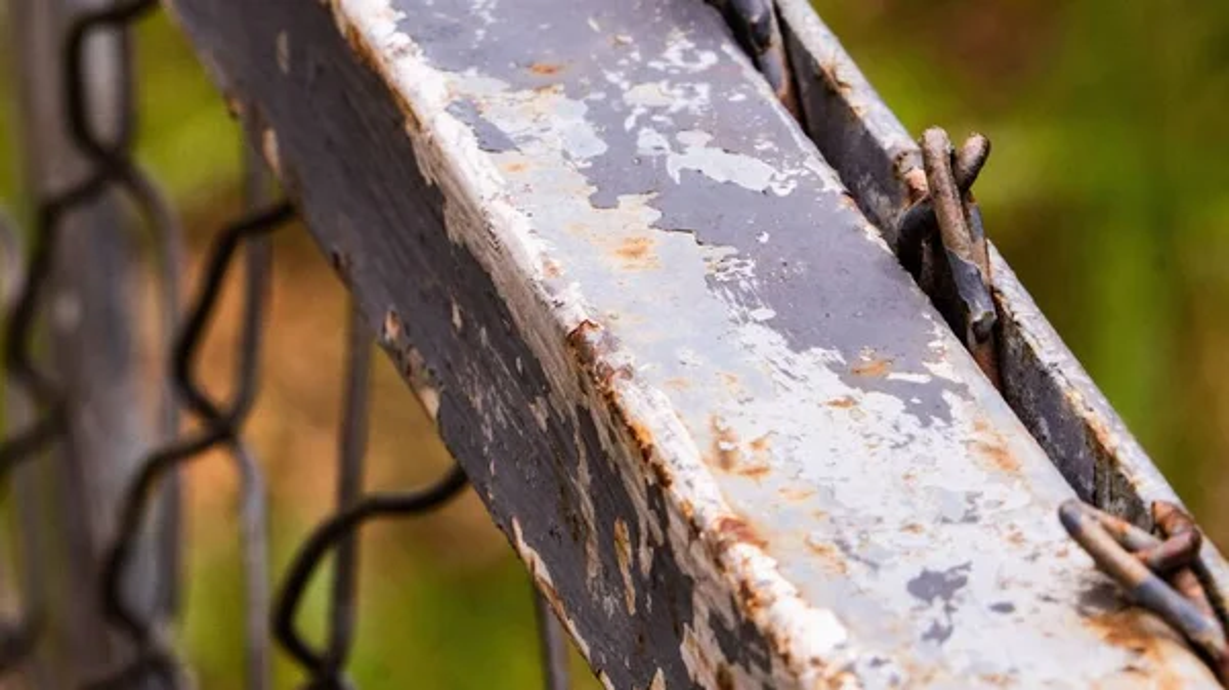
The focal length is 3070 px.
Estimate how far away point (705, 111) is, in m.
0.436
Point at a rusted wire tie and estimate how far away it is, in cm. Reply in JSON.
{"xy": [955, 238], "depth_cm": 40.3}
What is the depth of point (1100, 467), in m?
0.385
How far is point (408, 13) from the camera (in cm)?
45.7
